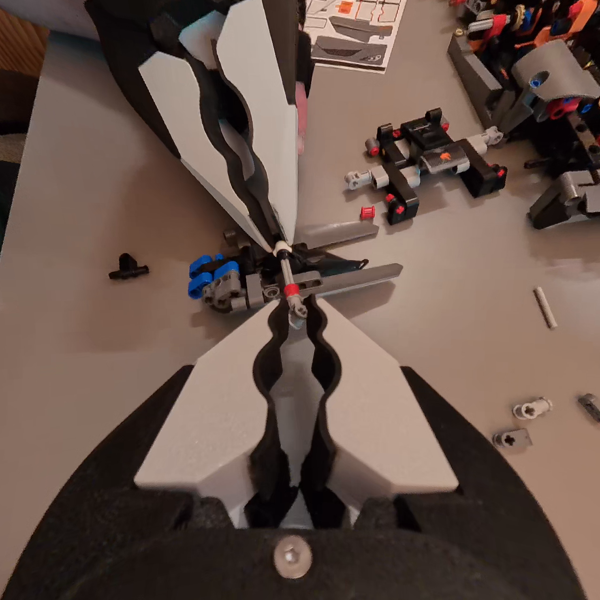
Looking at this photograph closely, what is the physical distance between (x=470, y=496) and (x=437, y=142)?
0.201 metres

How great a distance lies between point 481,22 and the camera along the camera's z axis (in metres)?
0.241

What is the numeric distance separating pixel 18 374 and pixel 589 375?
0.317 metres

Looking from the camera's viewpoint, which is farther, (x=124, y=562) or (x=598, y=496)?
(x=598, y=496)

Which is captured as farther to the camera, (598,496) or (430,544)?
(598,496)

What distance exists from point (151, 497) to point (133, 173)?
0.796 ft

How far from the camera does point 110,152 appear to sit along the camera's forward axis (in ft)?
0.828

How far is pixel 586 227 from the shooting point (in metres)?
0.203

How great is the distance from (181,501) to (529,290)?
0.678ft

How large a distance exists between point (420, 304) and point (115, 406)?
182 millimetres

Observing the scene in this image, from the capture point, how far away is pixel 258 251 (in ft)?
0.609

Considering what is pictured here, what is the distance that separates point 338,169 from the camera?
0.764 feet

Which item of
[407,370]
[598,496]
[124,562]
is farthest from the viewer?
[598,496]

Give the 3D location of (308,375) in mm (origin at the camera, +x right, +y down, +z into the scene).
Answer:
(4, 43, 177)

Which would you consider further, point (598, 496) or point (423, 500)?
point (598, 496)

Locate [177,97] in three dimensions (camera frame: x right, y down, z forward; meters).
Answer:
(-0.058, -0.094, 0.164)

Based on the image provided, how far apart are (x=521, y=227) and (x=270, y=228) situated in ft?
0.503

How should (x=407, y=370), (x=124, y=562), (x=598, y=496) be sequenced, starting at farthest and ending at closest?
(x=598, y=496)
(x=407, y=370)
(x=124, y=562)

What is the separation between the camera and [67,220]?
230mm

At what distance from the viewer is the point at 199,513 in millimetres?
54

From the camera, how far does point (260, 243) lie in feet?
0.597

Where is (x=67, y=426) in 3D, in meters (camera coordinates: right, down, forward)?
(-0.128, 0.071, 0.173)

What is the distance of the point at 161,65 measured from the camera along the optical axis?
161mm
